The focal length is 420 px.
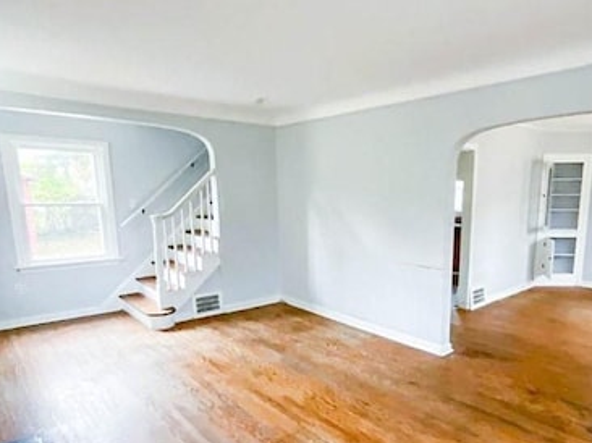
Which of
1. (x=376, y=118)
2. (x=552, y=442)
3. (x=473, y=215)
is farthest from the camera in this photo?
(x=473, y=215)

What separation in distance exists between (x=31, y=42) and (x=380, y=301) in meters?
3.40

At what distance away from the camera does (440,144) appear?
3.60 m

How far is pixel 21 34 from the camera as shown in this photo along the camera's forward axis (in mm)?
3059

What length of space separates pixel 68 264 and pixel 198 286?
150 centimetres

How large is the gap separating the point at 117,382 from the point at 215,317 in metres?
1.70

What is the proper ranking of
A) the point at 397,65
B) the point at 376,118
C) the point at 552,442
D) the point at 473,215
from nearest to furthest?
1. the point at 552,442
2. the point at 397,65
3. the point at 376,118
4. the point at 473,215

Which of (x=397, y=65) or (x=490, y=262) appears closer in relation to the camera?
(x=397, y=65)

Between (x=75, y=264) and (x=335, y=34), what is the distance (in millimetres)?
4197

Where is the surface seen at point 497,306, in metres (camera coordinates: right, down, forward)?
(2.68, 1.13, 5.15)

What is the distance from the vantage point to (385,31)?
8.49 feet

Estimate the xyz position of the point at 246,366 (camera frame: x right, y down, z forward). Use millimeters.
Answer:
(-401, 1277, 3658)

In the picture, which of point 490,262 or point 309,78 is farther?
point 490,262

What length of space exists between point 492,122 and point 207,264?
349cm

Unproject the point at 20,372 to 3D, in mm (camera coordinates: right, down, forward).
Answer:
(-2251, 1299, 3815)

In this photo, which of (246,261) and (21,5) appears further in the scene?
(246,261)

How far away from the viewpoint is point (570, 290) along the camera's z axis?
19.2ft

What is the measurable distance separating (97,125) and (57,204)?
102 centimetres

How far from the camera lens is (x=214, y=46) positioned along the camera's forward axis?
3.02 m

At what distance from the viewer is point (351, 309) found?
4.65 m

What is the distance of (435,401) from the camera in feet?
9.23

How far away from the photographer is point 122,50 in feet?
10.7

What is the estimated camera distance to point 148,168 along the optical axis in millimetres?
5850
